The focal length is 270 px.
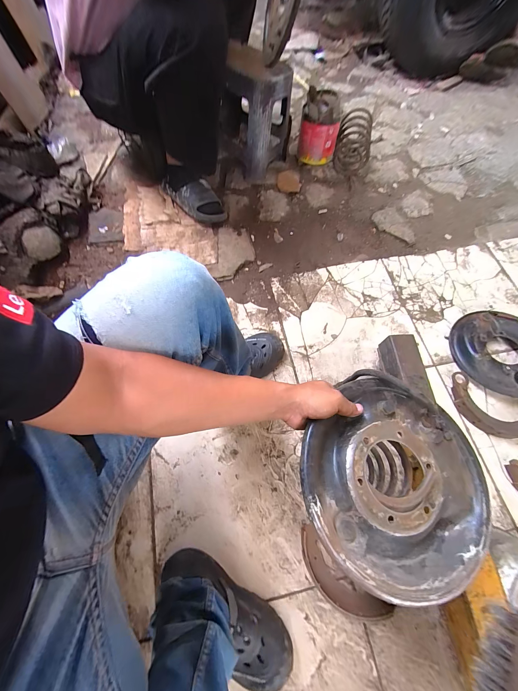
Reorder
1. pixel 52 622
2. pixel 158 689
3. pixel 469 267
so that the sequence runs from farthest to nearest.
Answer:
pixel 469 267
pixel 158 689
pixel 52 622

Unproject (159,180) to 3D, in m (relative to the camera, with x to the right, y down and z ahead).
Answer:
(-0.362, -0.602, 0.970)

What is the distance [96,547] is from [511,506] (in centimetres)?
84.7

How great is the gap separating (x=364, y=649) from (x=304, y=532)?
22.9cm

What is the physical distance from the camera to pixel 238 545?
22.91 inches

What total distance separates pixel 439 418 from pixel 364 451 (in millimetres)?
131

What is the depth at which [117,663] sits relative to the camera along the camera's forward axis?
0.836 feet

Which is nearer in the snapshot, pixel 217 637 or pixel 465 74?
pixel 217 637

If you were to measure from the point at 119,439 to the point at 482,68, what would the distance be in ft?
6.999

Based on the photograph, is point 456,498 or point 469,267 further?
point 469,267

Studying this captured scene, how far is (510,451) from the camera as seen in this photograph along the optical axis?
0.665m

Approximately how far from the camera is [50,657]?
0.777 ft

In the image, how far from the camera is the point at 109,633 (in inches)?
10.46

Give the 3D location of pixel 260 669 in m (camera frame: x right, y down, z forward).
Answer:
(0.002, 0.558, 0.458)

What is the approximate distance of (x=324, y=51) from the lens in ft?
4.447

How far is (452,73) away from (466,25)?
0.605ft

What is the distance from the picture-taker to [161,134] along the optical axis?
0.759 m

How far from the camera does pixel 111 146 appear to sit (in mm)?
1055

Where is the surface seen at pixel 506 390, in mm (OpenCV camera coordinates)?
(652, 117, 701)

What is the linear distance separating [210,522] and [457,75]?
7.129ft

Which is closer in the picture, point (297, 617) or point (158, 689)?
point (158, 689)

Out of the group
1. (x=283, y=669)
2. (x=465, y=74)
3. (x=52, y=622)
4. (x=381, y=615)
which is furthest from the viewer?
(x=465, y=74)

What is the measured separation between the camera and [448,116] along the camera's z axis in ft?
3.991
